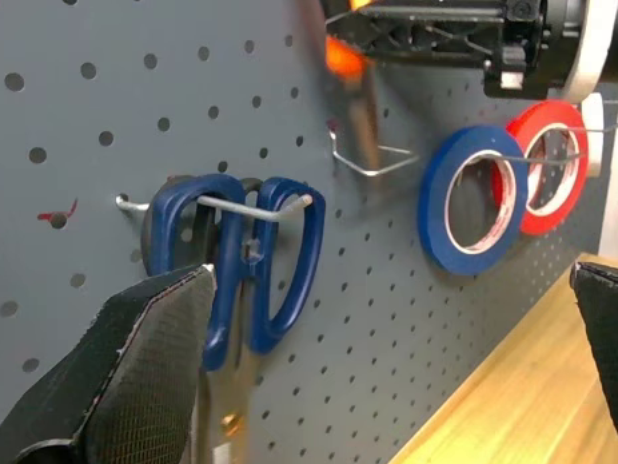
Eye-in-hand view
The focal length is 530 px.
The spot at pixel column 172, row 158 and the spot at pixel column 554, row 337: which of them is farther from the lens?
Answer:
The spot at pixel column 554, row 337
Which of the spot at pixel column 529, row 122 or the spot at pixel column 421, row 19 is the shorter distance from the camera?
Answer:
The spot at pixel column 421, row 19
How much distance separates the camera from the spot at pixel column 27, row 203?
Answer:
About 0.188 m
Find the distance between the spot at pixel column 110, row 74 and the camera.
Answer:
About 0.196 m
